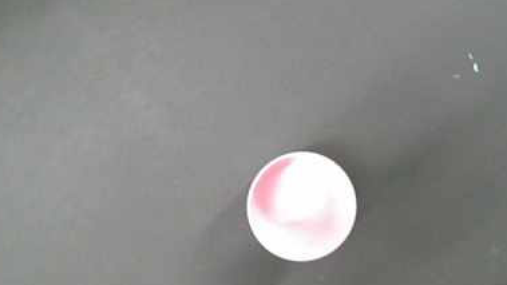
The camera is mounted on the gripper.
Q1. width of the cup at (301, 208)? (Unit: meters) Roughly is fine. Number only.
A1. 0.08

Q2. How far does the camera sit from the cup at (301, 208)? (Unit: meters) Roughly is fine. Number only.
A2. 0.41

